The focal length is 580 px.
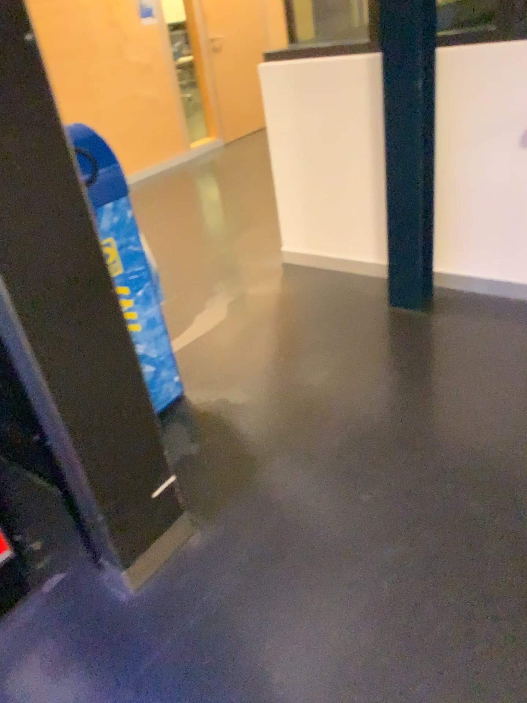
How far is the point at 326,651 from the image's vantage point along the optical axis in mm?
1394

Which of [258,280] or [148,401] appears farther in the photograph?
[258,280]

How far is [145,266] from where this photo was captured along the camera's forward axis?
6.97ft

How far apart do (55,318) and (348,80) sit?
2.04m

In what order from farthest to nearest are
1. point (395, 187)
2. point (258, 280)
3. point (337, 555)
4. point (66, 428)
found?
point (258, 280), point (395, 187), point (337, 555), point (66, 428)

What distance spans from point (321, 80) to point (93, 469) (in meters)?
2.17

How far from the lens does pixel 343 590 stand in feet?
5.01

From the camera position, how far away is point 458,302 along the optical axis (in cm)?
270

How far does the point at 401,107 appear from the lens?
7.50 ft

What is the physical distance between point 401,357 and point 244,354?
2.23 feet

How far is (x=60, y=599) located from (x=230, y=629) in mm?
507

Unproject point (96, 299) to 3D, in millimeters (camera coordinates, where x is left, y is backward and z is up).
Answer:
(374, -1298, 116)

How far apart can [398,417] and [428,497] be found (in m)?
0.39

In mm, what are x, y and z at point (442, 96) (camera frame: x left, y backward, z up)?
(-752, -2429, 1072)

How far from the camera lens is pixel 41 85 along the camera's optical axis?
3.62ft

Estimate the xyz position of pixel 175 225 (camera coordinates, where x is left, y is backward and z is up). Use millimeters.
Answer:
(646, -4273, 930)

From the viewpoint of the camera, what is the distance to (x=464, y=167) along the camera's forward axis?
2529mm

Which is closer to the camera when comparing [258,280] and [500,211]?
[500,211]

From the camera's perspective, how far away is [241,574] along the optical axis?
161 cm

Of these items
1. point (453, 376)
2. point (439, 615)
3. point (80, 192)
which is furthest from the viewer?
point (453, 376)

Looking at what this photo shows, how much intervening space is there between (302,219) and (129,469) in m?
2.09

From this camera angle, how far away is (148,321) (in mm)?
2164
